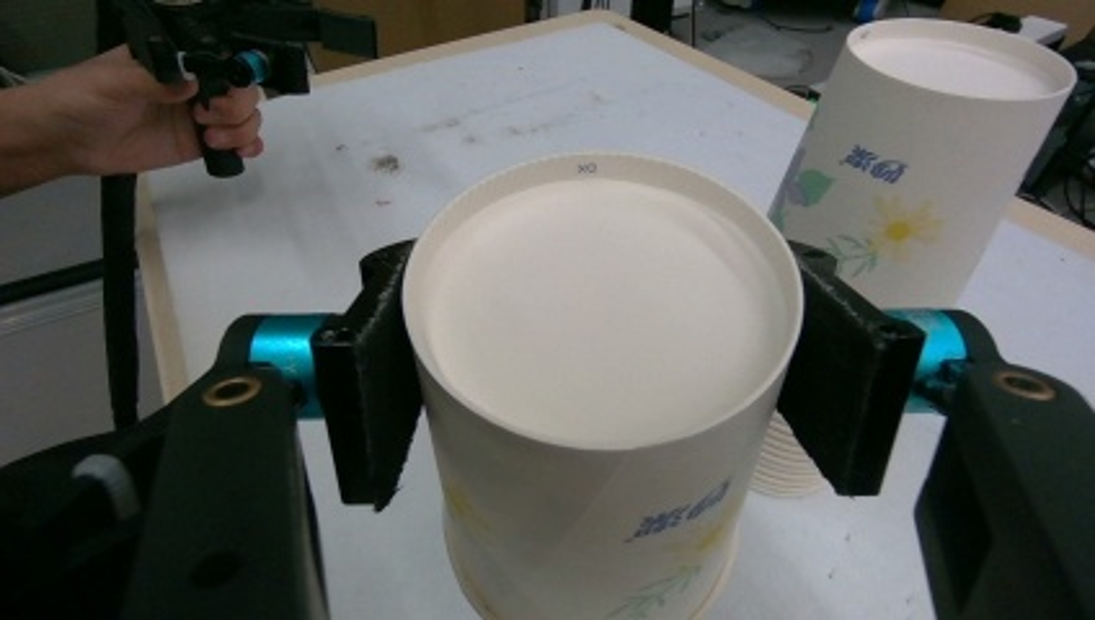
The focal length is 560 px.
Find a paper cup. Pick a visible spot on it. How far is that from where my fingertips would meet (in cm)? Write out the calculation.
Where the fingertips would meet: pixel (591, 342), depth: about 11.2 cm
Paper cup: pixel (603, 288), depth: about 8.7 cm
Ahead = object depth - fingertip depth = 8.7 - 11.2 = -2.5 cm
Right of the fingertips: about 0.0 cm
Down from the fingertips: about -1.0 cm
Straight-line distance = sqrt(ahead^2 + right^2 + down^2) = sqrt((-2.5)^2 + 0.0^2 + (-1.0)^2) = 2.7 cm
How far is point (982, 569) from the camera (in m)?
0.058
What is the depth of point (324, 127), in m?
0.494
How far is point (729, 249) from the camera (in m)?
0.091
